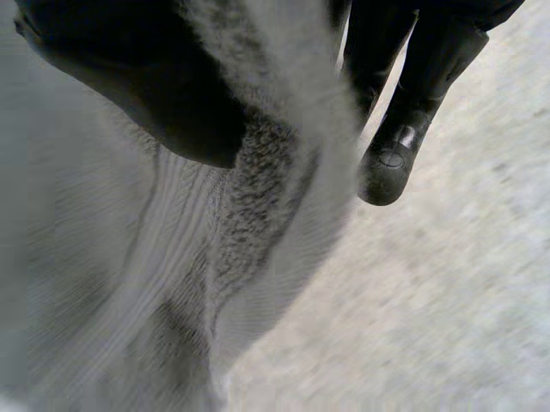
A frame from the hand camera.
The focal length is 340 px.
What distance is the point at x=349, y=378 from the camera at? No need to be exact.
The depth is 54 cm.
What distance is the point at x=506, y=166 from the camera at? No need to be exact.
The depth is 59 cm.
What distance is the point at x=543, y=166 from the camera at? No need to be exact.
The depth is 60 cm.
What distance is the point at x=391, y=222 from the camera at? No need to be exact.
The depth is 57 cm.
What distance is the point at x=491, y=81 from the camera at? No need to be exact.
The depth is 62 cm.
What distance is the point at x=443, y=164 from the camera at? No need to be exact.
The depth is 59 cm.
